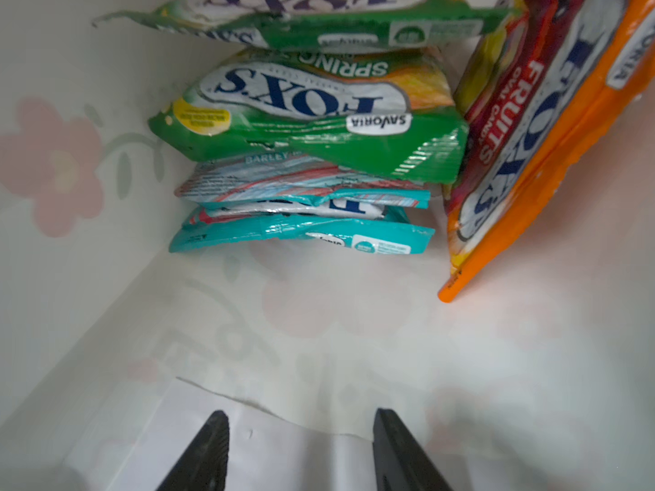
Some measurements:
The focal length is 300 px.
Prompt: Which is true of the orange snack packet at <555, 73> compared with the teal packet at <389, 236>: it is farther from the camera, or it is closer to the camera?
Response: Closer.

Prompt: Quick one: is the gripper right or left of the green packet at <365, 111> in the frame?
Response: Left.

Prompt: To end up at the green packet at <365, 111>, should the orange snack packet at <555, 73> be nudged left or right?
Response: Left.

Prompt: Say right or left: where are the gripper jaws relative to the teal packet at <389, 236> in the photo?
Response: Left.

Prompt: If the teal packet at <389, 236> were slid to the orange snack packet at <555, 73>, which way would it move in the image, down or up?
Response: Up.

